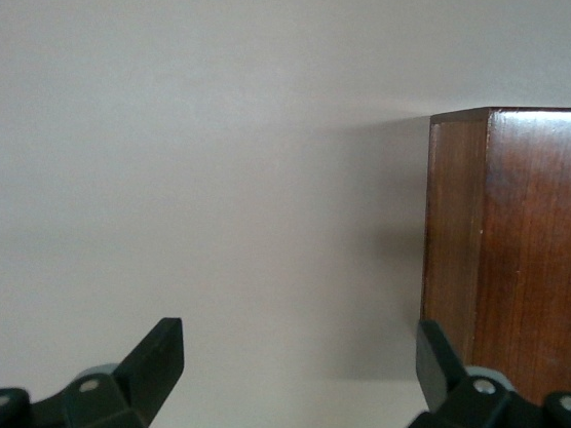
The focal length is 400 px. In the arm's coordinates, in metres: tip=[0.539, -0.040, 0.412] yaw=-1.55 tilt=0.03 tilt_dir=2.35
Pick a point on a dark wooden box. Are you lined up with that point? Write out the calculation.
Dark wooden box: pixel (536, 246)
Where the gripper would land: (323, 202)
Offset right in the image ~ 0.204 m
Offset up in the image ~ -0.017 m
Image right, in the arm's axes = (cos(yaw), sin(yaw)) = (cos(-1.55), sin(-1.55)) = (0.021, -1.000)
Image up, in the arm's axes = (-sin(yaw), cos(yaw)) = (1.000, 0.021)
Move = offset right * image right + offset up * image up = 0.204 * (0.021, -1.000) + (-0.017) * (1.000, 0.021) = (-0.013, -0.204) m
Goal = tip + move = (0.539, -0.040) + (-0.013, -0.204) = (0.526, -0.244) m
Distance to move = sqrt((-0.013)**2 + (-0.204)**2) = 0.204 m
Lined up (within 0.02 m)? 0.204 >= 0.02, so no
